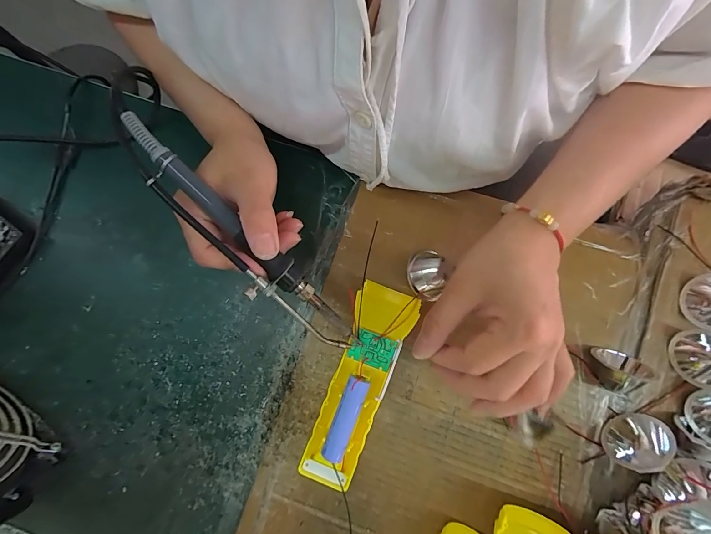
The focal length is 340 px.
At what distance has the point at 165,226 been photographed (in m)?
0.318

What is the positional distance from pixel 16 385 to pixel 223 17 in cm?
32.5

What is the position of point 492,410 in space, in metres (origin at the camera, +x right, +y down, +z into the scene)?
(0.092, 0.097, 0.231)

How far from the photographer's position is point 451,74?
0.188 metres

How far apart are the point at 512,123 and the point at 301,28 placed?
13.6 cm

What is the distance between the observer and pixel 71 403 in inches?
11.27

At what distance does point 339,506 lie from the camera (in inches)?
10.82

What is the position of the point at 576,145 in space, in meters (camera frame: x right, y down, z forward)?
(0.147, -0.081, 0.227)

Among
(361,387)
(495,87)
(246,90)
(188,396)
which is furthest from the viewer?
(188,396)

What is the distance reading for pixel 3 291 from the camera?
11.67 inches

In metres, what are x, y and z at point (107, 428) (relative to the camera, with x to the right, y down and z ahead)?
(-0.208, 0.135, 0.287)

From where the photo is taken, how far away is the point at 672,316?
0.274m

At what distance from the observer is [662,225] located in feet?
0.943

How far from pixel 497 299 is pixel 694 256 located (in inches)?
7.99

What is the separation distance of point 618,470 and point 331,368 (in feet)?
0.790

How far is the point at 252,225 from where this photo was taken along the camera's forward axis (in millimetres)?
215

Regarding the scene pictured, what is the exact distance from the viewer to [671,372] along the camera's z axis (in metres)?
0.273

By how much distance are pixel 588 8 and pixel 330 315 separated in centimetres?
21.1

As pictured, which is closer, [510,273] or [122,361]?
[510,273]

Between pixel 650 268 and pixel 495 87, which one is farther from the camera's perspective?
pixel 650 268

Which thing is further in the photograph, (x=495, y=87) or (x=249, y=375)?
(x=249, y=375)

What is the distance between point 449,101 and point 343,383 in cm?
21.3

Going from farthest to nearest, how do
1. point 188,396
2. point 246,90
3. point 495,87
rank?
1. point 188,396
2. point 246,90
3. point 495,87
